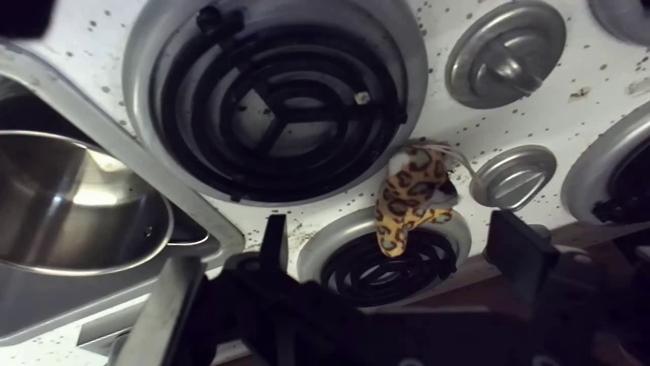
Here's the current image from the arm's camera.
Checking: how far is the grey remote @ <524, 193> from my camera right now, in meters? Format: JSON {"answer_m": null}
